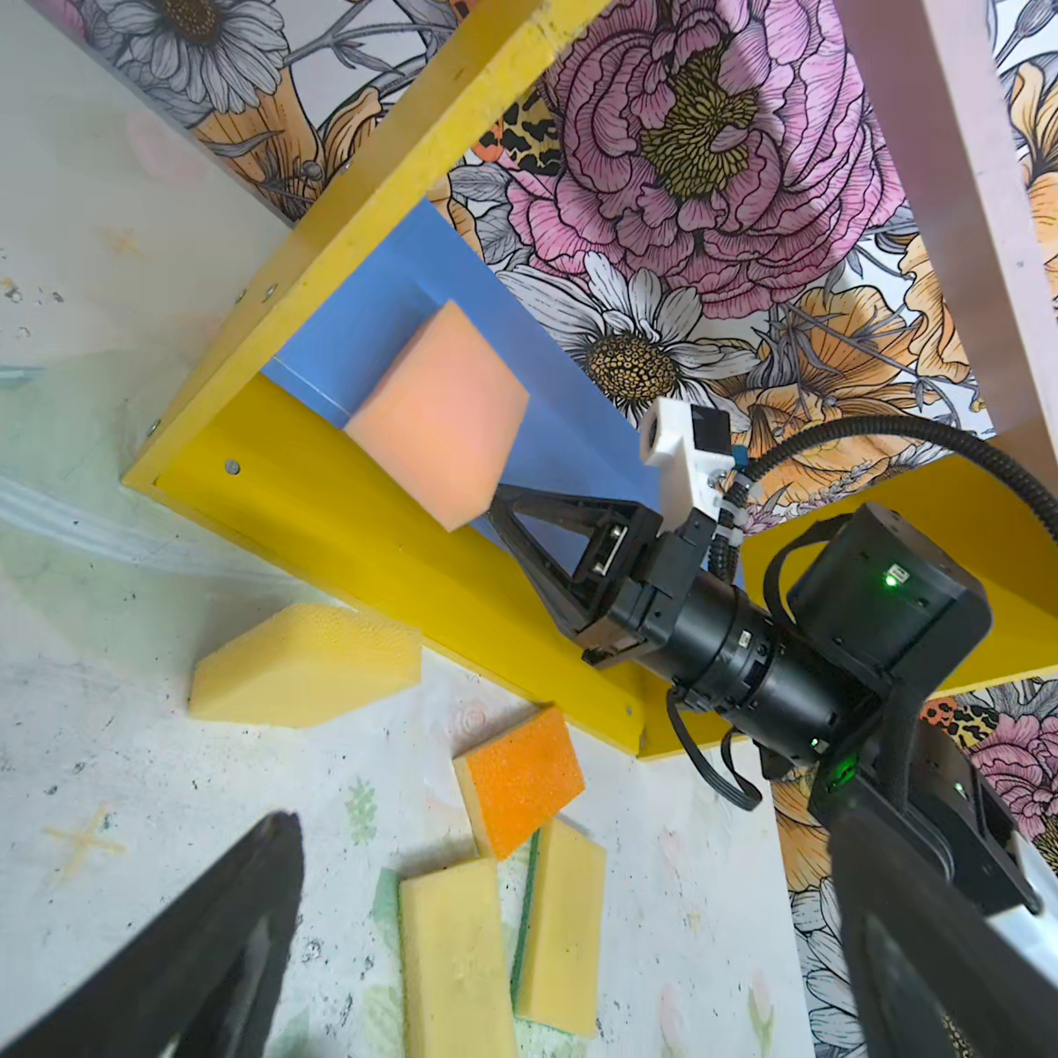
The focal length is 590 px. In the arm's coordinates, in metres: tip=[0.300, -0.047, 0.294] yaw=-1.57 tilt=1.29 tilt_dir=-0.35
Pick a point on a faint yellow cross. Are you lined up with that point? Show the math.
Faint yellow cross: pixel (83, 839)
Going straight down, the gripper lands at: (21, 949)
Offset right in the image ~ 0.005 m
Offset up in the image ~ 0.038 m
Image right, in the arm's axes = (cos(yaw), sin(yaw)) = (cos(-1.57), sin(-1.57)) = (0.001, -1.000)
Image up, in the arm's axes = (-sin(yaw), cos(yaw)) = (1.000, 0.001)
Move = offset right * image right + offset up * image up = 0.005 * (0.001, -1.000) + 0.038 * (1.000, 0.001) = (0.038, -0.005) m
Target = tip + move = (0.300, -0.047) + (0.038, -0.005) = (0.338, -0.052) m
Distance to move = sqrt(0.038**2 + (-0.005)**2) = 0.038 m
Lined up (within 0.02 m)? 0.038 >= 0.02, so no
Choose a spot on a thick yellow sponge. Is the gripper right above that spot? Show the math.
Thick yellow sponge: pixel (459, 1019)
Going straight down, the gripper lands at: (21, 949)
Offset right in the image ~ 0.221 m
Offset up in the image ~ -0.024 m
Image right, in the arm's axes = (cos(yaw), sin(yaw)) = (cos(-1.57), sin(-1.57)) = (0.001, -1.000)
Image up, in the arm's axes = (-sin(yaw), cos(yaw)) = (1.000, 0.001)
Move = offset right * image right + offset up * image up = 0.221 * (0.001, -1.000) + (-0.024) * (1.000, 0.001) = (-0.024, -0.221) m
Target = tip + move = (0.300, -0.047) + (-0.024, -0.221) = (0.276, -0.268) m
Distance to move = sqrt((-0.024)**2 + (-0.221)**2) = 0.222 m
Lined up (within 0.02 m)? 0.222 >= 0.02, so no
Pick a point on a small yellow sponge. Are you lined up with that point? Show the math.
Small yellow sponge: pixel (324, 659)
Going straight down, the gripper lands at: (21, 949)
Offset right in the image ~ 0.040 m
Offset up in the image ~ 0.098 m
Image right, in the arm's axes = (cos(yaw), sin(yaw)) = (cos(-1.57), sin(-1.57)) = (0.001, -1.000)
Image up, in the arm's axes = (-sin(yaw), cos(yaw)) = (1.000, 0.001)
Move = offset right * image right + offset up * image up = 0.040 * (0.001, -1.000) + 0.098 * (1.000, 0.001) = (0.098, -0.040) m
Target = tip + move = (0.300, -0.047) + (0.098, -0.040) = (0.398, -0.087) m
Distance to move = sqrt(0.098**2 + (-0.040)**2) = 0.106 m
Lined up (within 0.02 m)? 0.106 >= 0.02, so no
